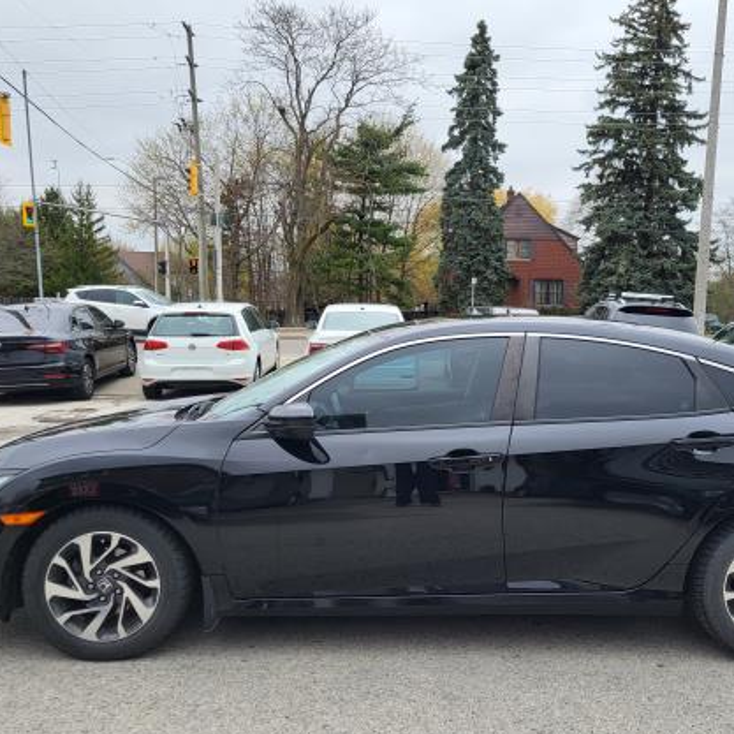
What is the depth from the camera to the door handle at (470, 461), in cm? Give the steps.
Edge pixels: (430, 465), (503, 460)
Actual size across the view ≈ 28.6 cm
Size in pixels = √((503 − 430)² + (465 − 460)²) = 73 px
Focal length ≈ 850 px
Depth = focal length × actual size / size in pixels = 850 × 28.6 / 73 = 333.0 cm
